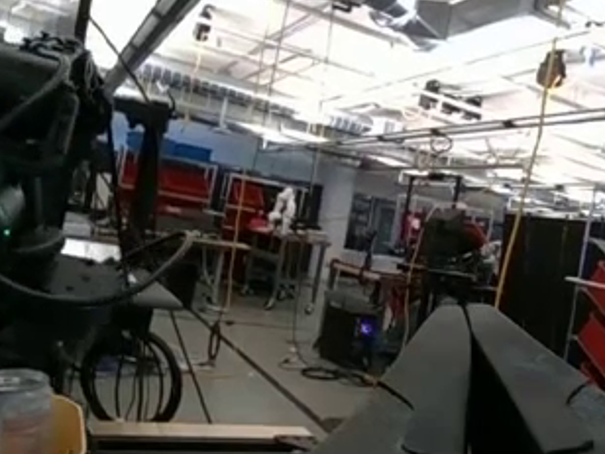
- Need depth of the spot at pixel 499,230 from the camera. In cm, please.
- About 546.5 cm.
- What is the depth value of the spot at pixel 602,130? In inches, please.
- I'd estimate 191.9 in.
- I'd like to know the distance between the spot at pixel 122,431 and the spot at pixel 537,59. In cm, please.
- ~451.0 cm
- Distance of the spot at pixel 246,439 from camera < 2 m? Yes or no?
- yes
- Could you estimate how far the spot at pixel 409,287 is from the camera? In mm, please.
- Roughly 5235 mm from the viewpoint.
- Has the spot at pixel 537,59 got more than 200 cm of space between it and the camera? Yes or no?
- yes
